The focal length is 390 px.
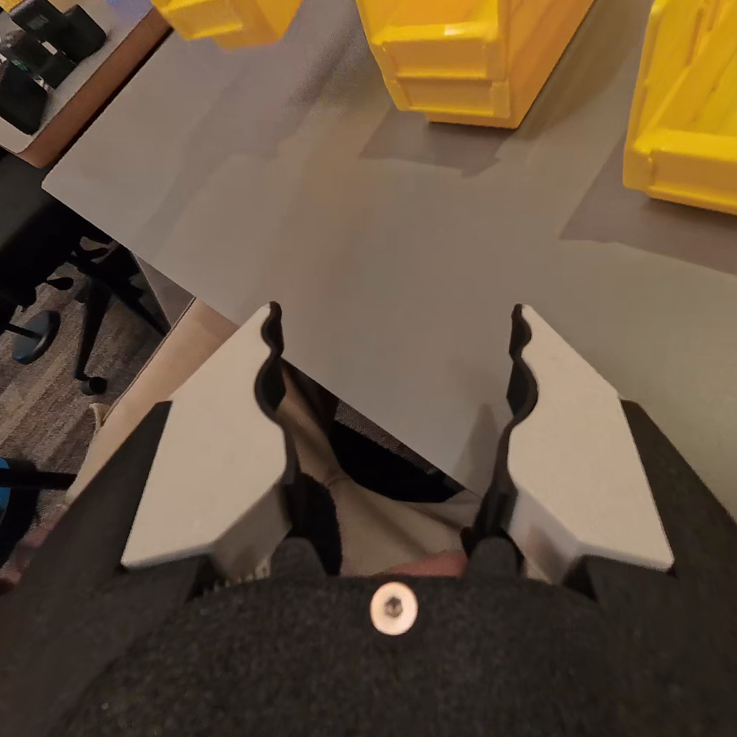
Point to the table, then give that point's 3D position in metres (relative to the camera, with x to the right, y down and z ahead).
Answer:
(390,241), at (0.019, -0.096, 0.280)

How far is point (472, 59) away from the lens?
0.217 meters

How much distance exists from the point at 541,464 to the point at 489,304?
0.172 metres

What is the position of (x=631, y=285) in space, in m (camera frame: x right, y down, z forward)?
(0.144, -0.046, 0.194)

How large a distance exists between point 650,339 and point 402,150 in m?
0.237

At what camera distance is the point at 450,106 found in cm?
26.0

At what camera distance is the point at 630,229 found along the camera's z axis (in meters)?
0.203

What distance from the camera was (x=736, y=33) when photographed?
0.635 ft

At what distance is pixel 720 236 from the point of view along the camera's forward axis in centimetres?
18.1

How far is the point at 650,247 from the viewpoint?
0.639 ft

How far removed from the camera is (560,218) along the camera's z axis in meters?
0.225

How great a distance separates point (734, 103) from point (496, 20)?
0.149 meters

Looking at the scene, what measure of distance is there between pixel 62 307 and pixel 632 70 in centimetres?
217.8

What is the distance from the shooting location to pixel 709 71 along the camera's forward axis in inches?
7.39

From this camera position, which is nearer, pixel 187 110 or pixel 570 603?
pixel 570 603

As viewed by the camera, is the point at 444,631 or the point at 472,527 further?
the point at 472,527

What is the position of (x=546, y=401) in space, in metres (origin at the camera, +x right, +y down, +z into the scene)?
(0.041, 0.007, 0.085)

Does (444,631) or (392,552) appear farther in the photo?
(392,552)
